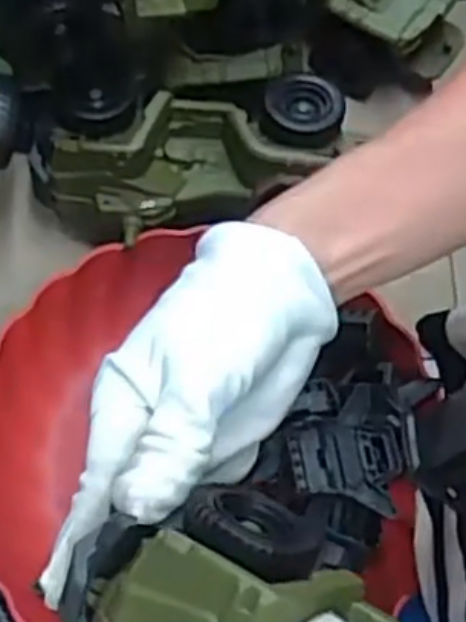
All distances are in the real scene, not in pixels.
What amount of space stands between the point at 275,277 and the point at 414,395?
178 mm

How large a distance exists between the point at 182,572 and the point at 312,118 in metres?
0.309

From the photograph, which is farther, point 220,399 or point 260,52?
point 260,52

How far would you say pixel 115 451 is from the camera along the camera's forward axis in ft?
1.082

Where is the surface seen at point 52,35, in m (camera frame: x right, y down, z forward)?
(-0.090, -0.135, 0.484)

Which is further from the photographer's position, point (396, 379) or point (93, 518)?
point (396, 379)

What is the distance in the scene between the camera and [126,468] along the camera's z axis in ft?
1.061

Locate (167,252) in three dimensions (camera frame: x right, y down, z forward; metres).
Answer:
(-0.037, -0.032, 0.535)

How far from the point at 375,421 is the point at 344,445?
2.1 centimetres

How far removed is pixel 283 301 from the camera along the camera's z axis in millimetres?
344

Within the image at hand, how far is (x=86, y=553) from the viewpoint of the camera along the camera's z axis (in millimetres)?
298

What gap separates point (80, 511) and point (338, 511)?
0.646 ft

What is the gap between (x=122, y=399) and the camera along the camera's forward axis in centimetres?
34.2

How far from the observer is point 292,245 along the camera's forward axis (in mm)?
349

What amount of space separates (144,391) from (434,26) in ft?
1.083

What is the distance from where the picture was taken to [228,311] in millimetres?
339

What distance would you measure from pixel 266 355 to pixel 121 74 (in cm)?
29.3

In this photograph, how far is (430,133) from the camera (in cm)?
36.4

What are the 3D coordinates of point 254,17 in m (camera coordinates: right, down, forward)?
(0.011, -0.157, 0.533)

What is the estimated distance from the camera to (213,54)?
0.545 meters
